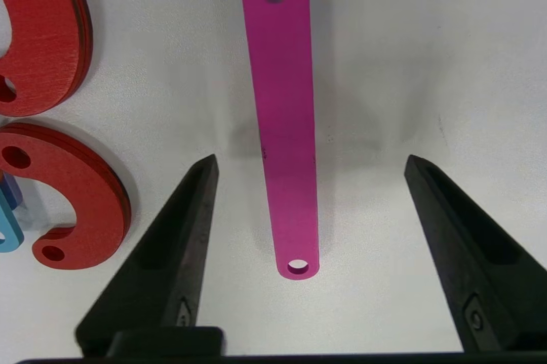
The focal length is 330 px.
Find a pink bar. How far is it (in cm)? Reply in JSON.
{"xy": [285, 136], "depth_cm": 11.2}
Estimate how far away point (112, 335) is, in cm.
6.2
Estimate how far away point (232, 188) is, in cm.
14.2
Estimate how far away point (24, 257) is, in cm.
16.3
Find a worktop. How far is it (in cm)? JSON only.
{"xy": [475, 76], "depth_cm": 11.8}
